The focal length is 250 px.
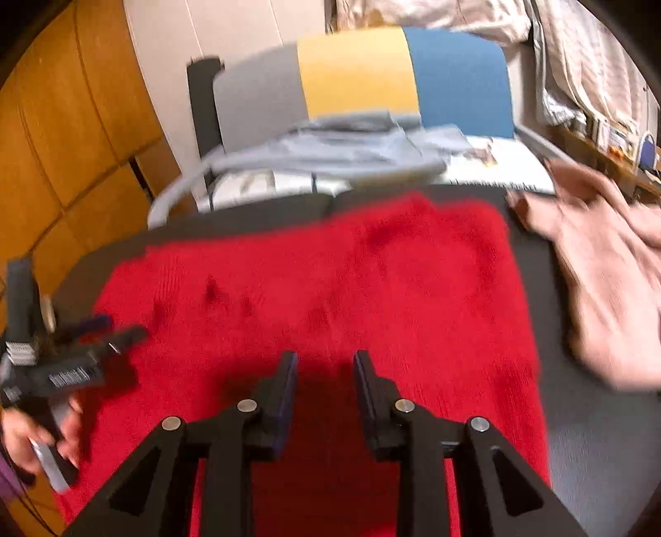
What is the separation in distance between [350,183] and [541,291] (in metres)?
0.530

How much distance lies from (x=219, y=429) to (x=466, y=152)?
2.535 ft

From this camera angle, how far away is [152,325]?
0.653 ft

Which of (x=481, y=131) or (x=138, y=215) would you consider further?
(x=138, y=215)

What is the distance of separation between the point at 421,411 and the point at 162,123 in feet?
5.333

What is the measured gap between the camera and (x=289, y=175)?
0.656m

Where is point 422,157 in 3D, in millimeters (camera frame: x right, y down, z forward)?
(243, -331, 545)

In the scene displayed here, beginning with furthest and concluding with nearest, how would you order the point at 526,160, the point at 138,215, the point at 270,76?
the point at 138,215, the point at 270,76, the point at 526,160

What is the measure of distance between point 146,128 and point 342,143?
3.581ft

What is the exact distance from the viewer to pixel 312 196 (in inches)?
14.57

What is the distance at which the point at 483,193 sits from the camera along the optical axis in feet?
0.976

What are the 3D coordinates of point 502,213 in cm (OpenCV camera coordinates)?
(22.9, -9.8, 26.1)

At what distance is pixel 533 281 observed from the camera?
0.186m

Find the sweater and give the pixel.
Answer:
(372, 289)

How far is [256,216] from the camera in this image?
36.4 cm

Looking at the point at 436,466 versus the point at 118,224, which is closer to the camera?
the point at 436,466

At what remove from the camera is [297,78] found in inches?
25.87

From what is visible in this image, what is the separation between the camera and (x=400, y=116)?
64.0 cm

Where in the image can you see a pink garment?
[611, 281]
